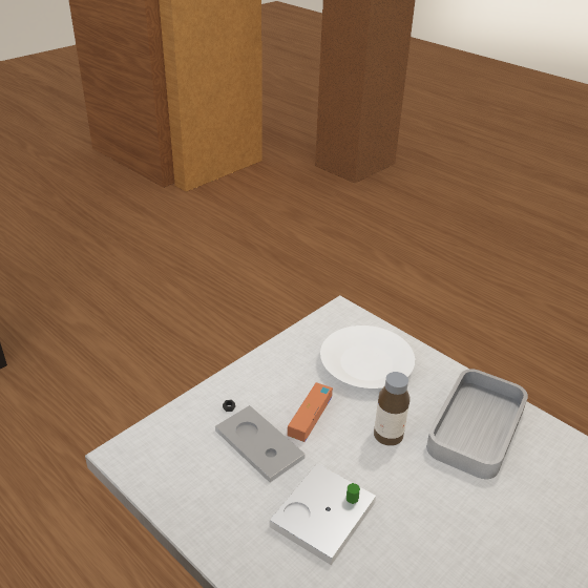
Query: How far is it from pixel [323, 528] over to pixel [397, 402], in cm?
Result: 18.9
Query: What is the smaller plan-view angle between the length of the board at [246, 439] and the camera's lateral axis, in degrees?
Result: 48
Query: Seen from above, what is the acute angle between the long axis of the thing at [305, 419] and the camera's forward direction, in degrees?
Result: 24
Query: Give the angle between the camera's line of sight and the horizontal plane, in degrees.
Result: 36
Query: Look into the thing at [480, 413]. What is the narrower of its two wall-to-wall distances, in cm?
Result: 9.0
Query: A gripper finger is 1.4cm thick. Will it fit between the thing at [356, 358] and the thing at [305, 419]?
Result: yes
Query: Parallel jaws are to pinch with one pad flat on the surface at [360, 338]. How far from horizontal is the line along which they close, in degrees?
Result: 62
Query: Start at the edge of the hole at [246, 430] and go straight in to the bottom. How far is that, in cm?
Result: 0.6
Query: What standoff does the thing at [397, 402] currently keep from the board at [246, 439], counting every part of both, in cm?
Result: 10.6
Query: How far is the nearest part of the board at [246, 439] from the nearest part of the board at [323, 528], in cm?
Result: 2.5
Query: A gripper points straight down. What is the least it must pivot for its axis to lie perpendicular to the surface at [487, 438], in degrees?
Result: 0
